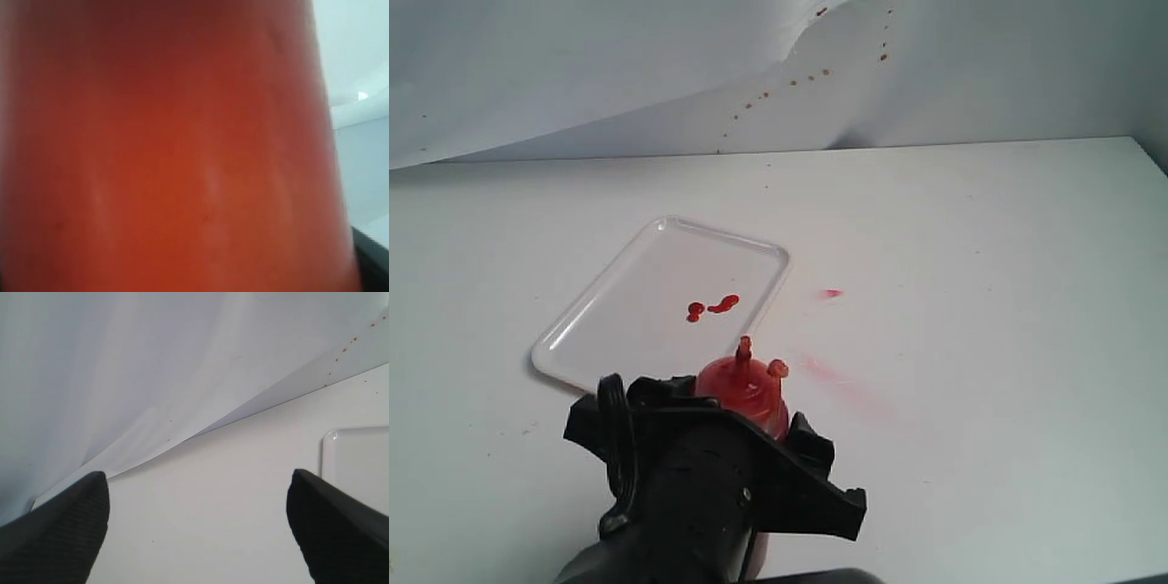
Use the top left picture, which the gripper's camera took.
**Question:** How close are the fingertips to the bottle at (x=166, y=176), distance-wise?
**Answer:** The bottle at (x=166, y=176) lies roughly 5.7 cm from the fingertips.

